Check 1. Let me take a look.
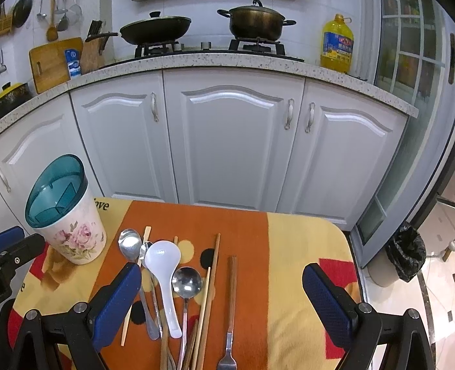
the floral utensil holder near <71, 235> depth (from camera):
20.5 centimeters.
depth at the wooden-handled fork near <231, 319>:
20.2 centimeters.
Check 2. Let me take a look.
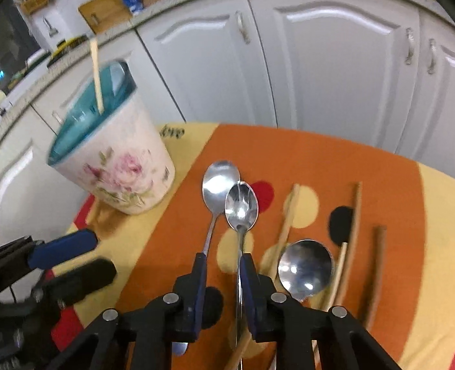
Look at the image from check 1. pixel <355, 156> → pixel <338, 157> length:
7.6 centimeters.
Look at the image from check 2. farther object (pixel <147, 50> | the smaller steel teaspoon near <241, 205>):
Pixel <147, 50>.
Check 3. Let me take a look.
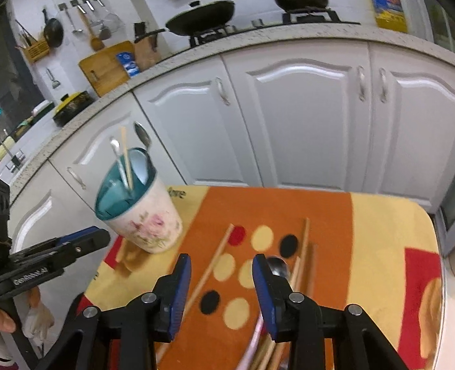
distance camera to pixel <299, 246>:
24.5 centimeters.
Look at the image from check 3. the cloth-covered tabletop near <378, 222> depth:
22.4 centimeters.
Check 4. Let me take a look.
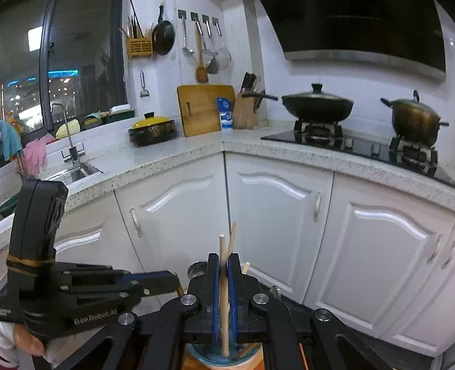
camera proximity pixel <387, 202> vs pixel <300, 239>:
Pixel <387, 202>.
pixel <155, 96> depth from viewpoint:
107.2 centimeters.
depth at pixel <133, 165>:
56.0 centimeters.
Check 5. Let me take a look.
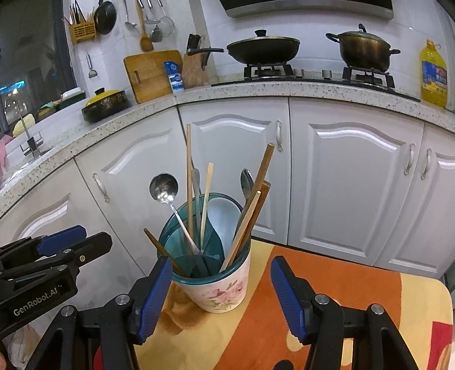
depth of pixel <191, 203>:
26.9 centimeters.
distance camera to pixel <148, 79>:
89.4 centimeters.
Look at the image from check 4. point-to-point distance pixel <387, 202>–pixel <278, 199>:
39.0 centimeters.
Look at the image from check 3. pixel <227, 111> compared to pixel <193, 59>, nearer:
Pixel <193, 59>.
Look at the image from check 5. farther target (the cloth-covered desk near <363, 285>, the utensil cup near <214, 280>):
The cloth-covered desk.
